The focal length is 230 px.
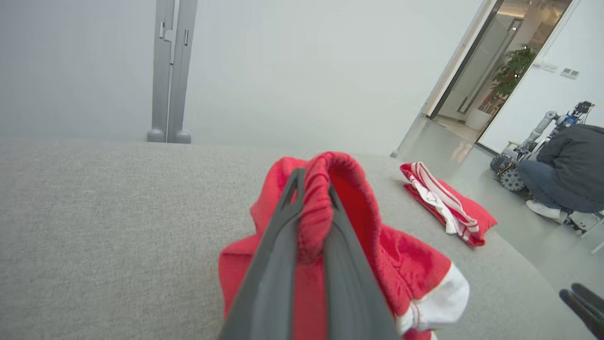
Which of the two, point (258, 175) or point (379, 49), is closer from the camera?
point (258, 175)

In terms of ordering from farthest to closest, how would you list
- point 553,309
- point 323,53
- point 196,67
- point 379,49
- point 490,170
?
point 490,170 → point 379,49 → point 323,53 → point 196,67 → point 553,309

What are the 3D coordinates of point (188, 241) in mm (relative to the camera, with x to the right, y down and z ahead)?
(-111, 80, 222)

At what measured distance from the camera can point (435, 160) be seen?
245.9cm

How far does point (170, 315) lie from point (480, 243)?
1.484 ft

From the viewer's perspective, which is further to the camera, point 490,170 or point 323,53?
point 490,170

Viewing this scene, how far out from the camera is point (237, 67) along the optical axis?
2.035 feet

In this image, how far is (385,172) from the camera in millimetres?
538

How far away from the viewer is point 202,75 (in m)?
0.595

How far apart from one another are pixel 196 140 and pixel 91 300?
57.8 centimetres

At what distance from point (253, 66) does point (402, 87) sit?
0.615 m

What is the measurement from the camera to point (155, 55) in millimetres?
526

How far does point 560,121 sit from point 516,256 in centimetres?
304.7

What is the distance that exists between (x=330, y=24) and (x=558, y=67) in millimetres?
3876

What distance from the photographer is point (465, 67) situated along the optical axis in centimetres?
368.5

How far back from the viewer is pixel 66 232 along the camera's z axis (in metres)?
0.188

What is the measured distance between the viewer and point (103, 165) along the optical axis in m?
0.271

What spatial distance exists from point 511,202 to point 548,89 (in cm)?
205.4

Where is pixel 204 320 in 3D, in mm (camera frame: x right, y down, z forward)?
(-76, 124, 171)

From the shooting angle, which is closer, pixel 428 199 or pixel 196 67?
pixel 428 199

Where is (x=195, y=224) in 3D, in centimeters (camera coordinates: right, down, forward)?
(-11.4, 6.8, 24.1)

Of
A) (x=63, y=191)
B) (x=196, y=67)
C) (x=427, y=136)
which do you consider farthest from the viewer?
(x=427, y=136)

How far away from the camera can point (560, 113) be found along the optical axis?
2689 mm
